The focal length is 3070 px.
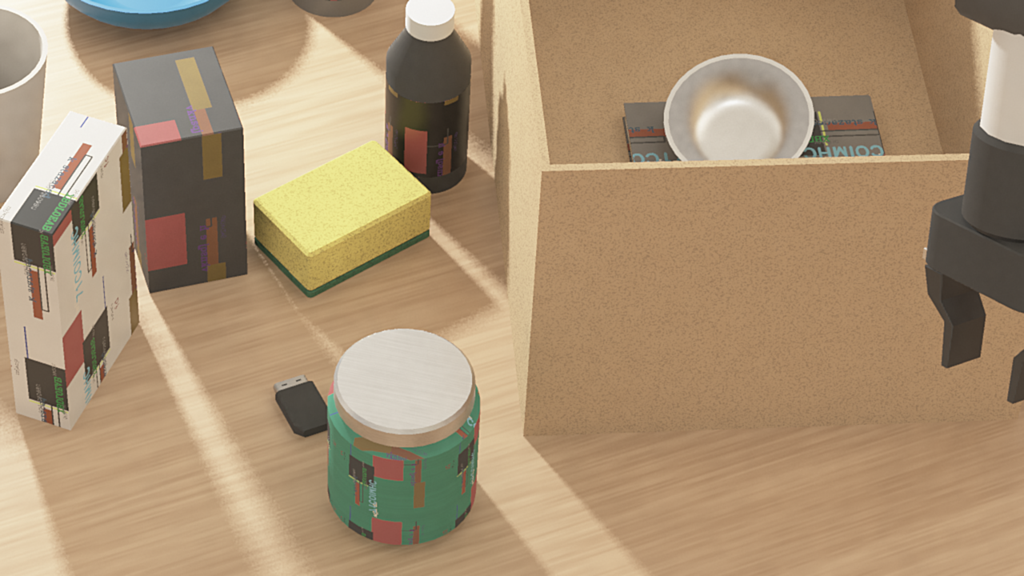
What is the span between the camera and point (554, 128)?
2.010 m

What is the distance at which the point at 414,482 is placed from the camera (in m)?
1.721

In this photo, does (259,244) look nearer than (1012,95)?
No

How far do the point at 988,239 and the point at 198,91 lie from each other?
0.603 metres

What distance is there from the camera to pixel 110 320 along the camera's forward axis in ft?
5.996

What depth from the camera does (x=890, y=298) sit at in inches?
69.58

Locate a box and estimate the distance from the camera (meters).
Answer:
(183, 168), 1.828 meters

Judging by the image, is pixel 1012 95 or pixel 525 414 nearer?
pixel 1012 95

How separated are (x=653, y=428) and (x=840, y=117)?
0.965ft

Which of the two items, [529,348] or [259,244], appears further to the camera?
[259,244]

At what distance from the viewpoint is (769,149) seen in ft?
6.469

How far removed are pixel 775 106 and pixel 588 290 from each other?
11.67 inches

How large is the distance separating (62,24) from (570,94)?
0.345m

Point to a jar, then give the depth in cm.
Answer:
[403, 437], 169.7 cm

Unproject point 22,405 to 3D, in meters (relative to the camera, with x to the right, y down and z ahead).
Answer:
(-0.289, 0.069, 1.816)

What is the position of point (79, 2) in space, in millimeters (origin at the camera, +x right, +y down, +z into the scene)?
(-285, -188, 2023)

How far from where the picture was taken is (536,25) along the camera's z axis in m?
2.080

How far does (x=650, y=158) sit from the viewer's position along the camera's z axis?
6.479ft

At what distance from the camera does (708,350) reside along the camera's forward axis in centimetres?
178.7
